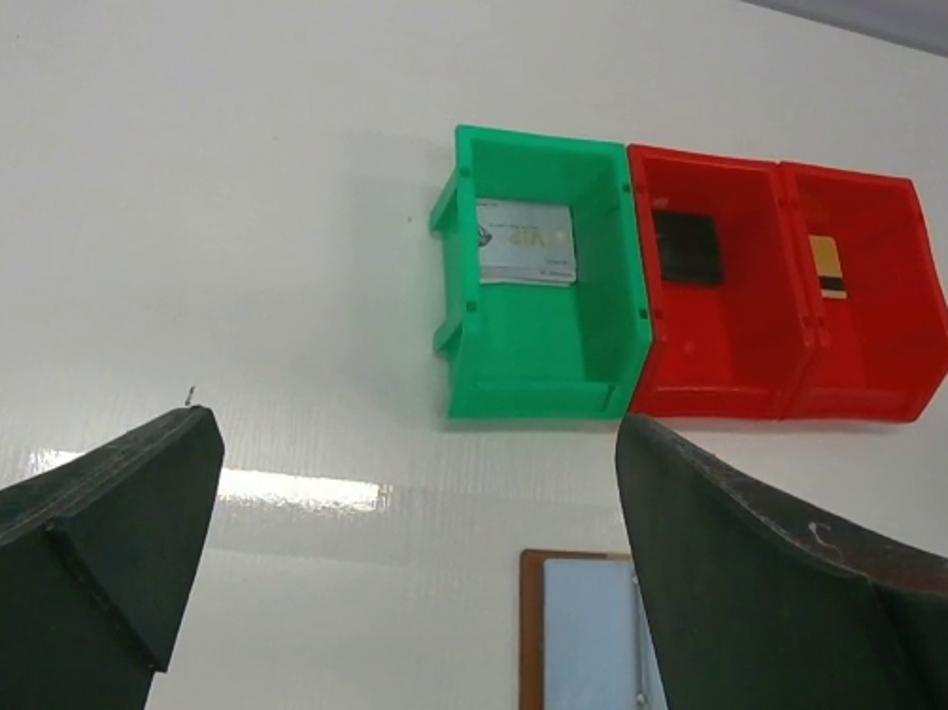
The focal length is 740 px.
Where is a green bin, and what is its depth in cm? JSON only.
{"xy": [533, 352], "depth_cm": 51.5}
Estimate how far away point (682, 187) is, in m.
0.531
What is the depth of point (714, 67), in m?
0.645
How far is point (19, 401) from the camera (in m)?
0.428
